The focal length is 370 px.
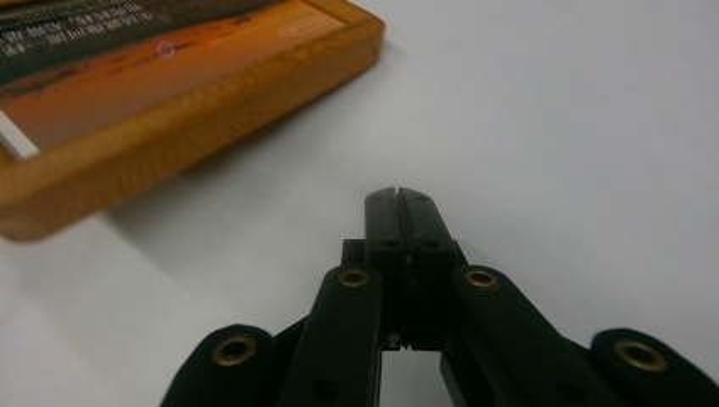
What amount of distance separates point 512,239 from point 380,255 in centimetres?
9.1

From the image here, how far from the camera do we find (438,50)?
0.673 feet

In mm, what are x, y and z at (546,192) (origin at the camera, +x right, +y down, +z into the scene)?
(82, -5, 160)

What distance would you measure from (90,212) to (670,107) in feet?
0.85

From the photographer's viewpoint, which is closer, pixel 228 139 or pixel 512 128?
pixel 228 139

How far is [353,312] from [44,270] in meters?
0.15

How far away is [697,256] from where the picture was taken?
0.475 feet

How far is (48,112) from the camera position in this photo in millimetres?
137

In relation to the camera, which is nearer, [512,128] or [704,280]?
[704,280]

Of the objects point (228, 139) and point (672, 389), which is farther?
point (228, 139)

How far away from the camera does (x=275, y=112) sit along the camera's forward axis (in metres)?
0.16

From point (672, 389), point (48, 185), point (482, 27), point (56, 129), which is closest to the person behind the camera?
point (672, 389)

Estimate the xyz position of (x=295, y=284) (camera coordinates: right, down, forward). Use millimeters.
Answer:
(-24, 31, 141)

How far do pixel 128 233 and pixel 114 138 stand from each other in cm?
4.8

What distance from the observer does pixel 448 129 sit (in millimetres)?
177

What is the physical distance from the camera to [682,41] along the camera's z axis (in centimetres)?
20.7

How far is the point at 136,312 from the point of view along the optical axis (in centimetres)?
13.6

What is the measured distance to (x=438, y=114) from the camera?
182 mm

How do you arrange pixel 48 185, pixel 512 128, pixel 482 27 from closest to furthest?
pixel 48 185 → pixel 512 128 → pixel 482 27

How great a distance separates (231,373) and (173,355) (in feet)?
0.31

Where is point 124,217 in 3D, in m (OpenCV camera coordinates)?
(-0.099, 0.006, 0.156)

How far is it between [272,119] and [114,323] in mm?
100

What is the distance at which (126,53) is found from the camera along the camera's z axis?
0.16m
